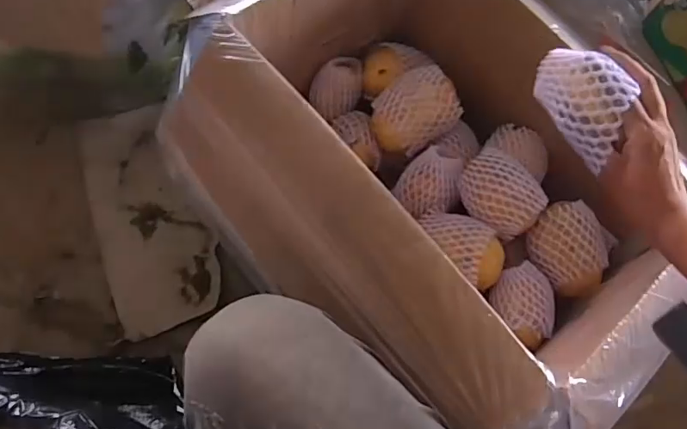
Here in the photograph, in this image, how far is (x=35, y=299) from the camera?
27.45 inches

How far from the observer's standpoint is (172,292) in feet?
2.324

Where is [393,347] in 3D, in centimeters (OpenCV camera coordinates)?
(4.1, 11.0, 42.8)

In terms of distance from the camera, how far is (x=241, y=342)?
1.083ft

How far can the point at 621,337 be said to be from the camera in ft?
1.300

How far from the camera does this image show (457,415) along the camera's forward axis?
406 millimetres

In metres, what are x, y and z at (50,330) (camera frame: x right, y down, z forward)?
(-0.446, 0.152, 0.696)

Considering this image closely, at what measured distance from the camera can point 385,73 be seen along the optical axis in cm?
64.3

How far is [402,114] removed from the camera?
605 millimetres

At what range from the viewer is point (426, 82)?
0.595 metres

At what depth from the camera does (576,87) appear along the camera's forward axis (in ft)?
1.217

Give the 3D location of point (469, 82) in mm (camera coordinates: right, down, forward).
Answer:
(251, -281, 1051)
